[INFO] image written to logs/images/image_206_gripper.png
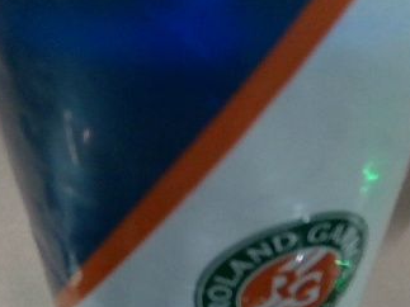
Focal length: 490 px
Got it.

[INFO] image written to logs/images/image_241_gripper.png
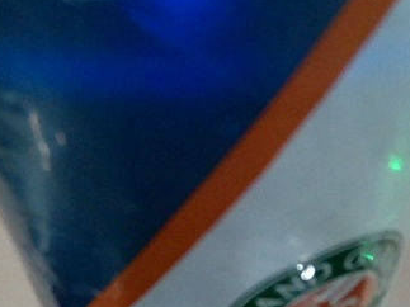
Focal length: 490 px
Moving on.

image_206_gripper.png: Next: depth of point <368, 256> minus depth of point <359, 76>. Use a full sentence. The difference in camera distance, point <368, 256> minus point <359, 76>, is 31 mm.
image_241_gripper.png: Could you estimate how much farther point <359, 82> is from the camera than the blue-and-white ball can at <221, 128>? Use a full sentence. From the camera, point <359, 82> is more distant than the blue-and-white ball can at <221, 128> by 22 mm.
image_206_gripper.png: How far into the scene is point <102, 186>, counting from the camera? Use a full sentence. The depth of point <102, 186> is 103 mm.
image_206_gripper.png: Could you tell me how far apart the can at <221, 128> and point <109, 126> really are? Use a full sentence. Taking depth into account, the can at <221, 128> and point <109, 126> are 21 mm apart.
